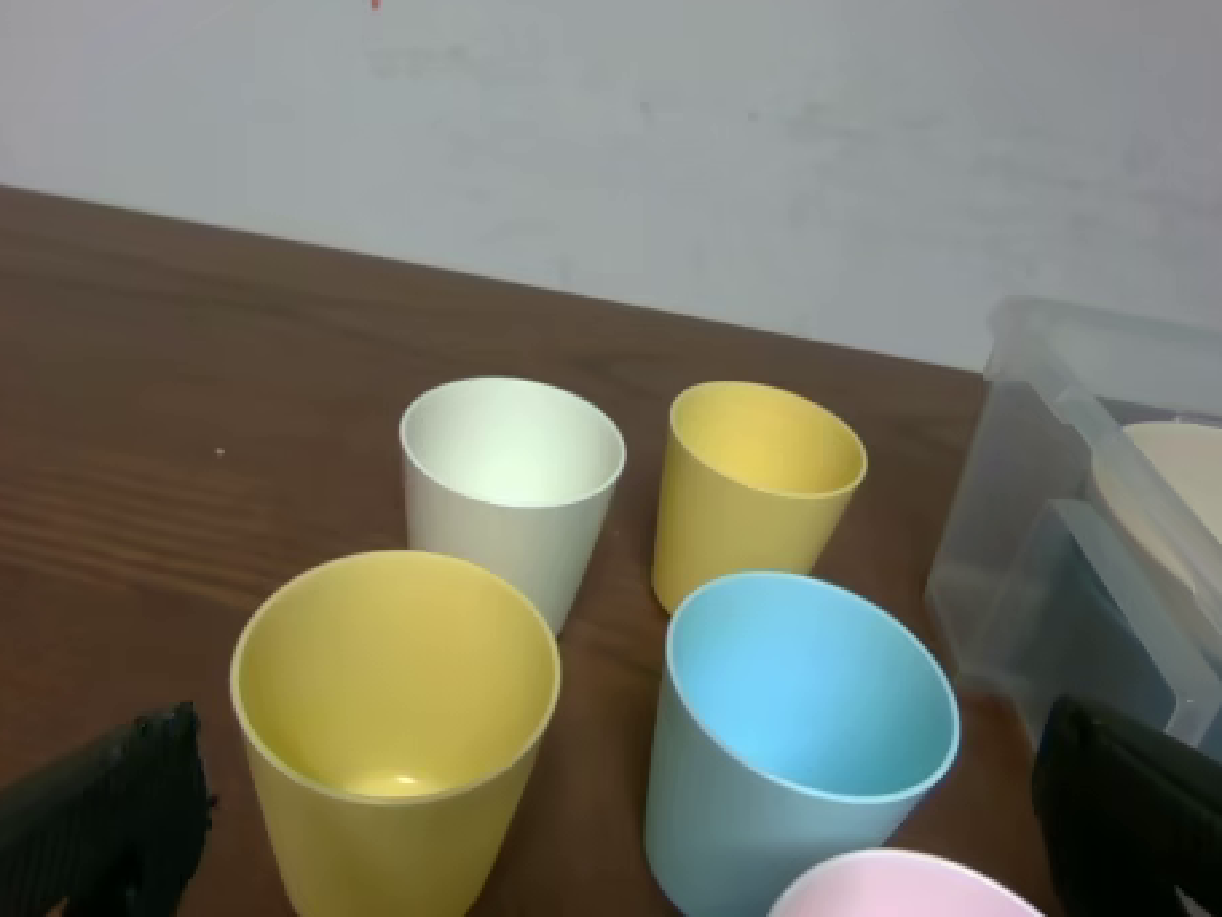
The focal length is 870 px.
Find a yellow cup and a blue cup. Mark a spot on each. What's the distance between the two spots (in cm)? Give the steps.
Yellow cup: pixel (767, 457), depth ≈ 35.8 cm
Blue cup: pixel (807, 717), depth ≈ 27.1 cm
Offset in the image plane ≈ 7.9 cm
Depth offset = 35.8 - 27.1 = 8.7 cm
Straight-line distance = √(offset in the image plane² + depth offset²) = √(7.9² + 8.7²) = 11.8 cm
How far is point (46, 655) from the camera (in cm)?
29.0
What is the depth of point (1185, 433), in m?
0.358
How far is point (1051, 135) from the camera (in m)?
0.511
